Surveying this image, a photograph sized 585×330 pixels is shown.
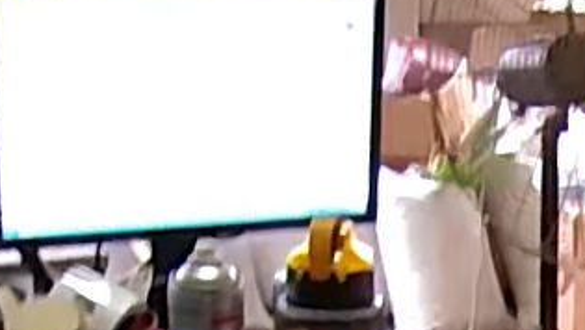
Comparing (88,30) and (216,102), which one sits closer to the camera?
(88,30)

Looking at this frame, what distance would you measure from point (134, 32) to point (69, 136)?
0.401 ft

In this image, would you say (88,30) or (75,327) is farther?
(88,30)

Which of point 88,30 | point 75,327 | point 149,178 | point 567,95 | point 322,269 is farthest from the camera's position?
point 567,95

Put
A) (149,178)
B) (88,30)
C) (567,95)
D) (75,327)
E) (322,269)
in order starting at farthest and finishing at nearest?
1. (567,95)
2. (149,178)
3. (88,30)
4. (75,327)
5. (322,269)

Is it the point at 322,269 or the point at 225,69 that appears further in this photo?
the point at 225,69

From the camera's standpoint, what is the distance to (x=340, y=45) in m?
1.142

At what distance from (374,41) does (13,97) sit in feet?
1.249

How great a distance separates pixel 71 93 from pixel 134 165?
0.115 metres

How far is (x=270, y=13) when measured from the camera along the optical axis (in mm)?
1120

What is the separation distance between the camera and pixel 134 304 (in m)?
0.943

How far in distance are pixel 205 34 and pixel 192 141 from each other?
118 millimetres

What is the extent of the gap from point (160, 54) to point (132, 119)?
0.073m

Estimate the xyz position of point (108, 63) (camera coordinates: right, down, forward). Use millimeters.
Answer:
(-184, -101, 1071)

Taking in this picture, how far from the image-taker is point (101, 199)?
111.3 centimetres

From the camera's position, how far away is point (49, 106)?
1.042 metres

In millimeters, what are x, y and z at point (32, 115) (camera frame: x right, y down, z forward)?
(-251, -48, 1031)

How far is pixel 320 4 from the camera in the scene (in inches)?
44.36

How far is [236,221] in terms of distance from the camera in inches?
47.12

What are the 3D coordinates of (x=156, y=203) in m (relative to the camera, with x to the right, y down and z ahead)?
(-0.147, 0.041, 1.153)

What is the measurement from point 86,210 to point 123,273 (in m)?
0.128

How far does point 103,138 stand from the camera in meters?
1.096

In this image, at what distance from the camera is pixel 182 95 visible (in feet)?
3.681
